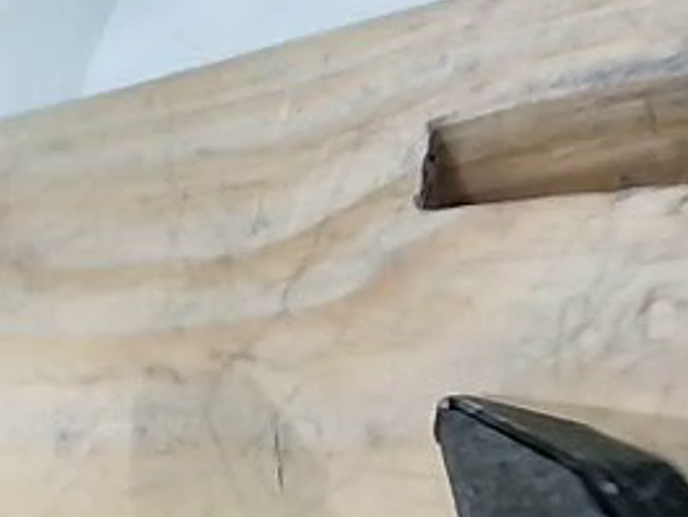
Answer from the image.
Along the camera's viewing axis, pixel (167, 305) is 0.139 metres out.
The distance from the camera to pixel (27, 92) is 0.201 metres.
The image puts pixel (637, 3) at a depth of 0.123 metres.
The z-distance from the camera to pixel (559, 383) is 0.107 metres.
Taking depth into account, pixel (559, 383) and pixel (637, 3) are 0.054 metres apart.
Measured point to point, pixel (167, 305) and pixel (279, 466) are 0.039 metres apart.
